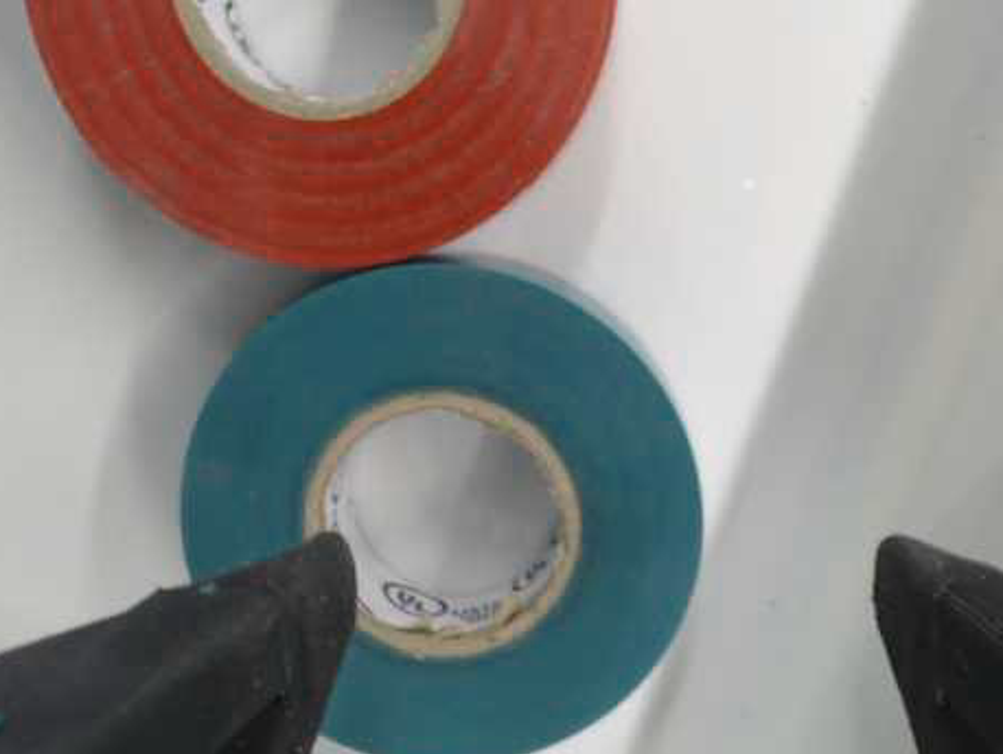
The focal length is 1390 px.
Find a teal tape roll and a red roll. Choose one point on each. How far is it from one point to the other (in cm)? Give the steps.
Teal tape roll: pixel (382, 340), depth ≈ 18.1 cm
Red roll: pixel (382, 185), depth ≈ 17.8 cm
Offset in the image plane ≈ 2.0 cm
Depth offset = 18.1 − 17.8 = 0.3 cm
Total distance = √(offset in the image plane² + depth offset²) = √(2.0² + 0.3²) = 2.0 cm
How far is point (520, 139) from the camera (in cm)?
17.8
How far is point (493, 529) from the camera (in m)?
0.209
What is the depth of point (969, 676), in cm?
13.3
